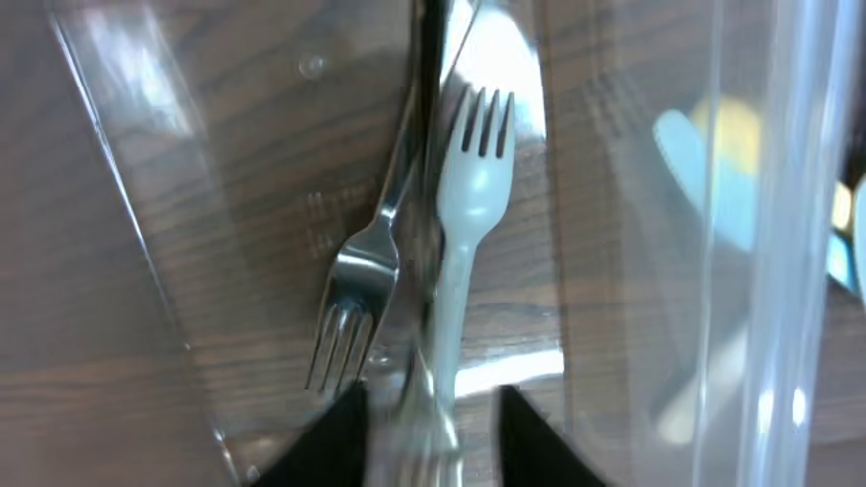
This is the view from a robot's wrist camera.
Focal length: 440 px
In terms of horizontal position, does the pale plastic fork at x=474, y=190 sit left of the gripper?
No.
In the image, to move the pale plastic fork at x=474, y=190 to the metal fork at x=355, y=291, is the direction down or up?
Down.
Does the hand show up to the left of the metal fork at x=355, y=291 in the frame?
No.
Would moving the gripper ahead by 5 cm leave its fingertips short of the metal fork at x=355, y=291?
Yes.
